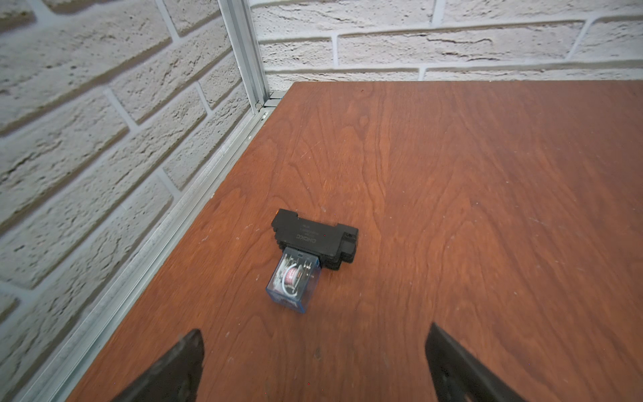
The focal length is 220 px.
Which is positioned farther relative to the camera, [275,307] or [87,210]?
[87,210]

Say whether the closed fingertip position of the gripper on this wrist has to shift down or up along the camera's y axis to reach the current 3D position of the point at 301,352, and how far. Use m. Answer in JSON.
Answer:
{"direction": "down", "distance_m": 0.040}

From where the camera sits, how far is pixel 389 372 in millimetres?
135

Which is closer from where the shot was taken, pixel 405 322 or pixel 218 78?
pixel 405 322

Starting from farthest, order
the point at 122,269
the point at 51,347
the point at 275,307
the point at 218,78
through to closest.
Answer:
1. the point at 218,78
2. the point at 122,269
3. the point at 51,347
4. the point at 275,307

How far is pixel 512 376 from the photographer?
128 millimetres

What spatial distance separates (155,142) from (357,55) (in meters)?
0.322

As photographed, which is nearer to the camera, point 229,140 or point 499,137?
point 499,137

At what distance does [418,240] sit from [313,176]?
0.410ft

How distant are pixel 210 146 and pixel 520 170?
0.393m

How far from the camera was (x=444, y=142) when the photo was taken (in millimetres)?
264

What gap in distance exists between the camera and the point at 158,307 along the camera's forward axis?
0.180m

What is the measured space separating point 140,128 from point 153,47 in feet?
0.287

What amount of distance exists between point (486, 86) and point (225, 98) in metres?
0.403

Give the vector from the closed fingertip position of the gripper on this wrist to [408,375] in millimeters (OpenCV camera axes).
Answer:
(54, 44, 38)

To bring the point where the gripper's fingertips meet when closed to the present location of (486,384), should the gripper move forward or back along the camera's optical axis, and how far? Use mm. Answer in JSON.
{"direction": "back", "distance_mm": 34}

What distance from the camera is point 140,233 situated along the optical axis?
0.261 metres

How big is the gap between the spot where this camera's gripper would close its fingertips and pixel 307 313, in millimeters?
72

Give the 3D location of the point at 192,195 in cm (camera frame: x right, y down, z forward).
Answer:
(-17.6, -1.3, 31.7)

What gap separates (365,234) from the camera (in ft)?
0.652

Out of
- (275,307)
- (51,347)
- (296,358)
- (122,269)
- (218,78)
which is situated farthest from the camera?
(218,78)

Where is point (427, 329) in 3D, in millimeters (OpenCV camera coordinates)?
(72, 76, 147)

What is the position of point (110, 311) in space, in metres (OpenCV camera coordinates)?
(-0.204, 0.098, 0.221)

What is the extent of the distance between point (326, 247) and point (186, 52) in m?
0.305

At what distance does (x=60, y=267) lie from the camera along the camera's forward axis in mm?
198

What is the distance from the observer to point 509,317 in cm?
14.6

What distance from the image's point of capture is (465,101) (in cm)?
31.3
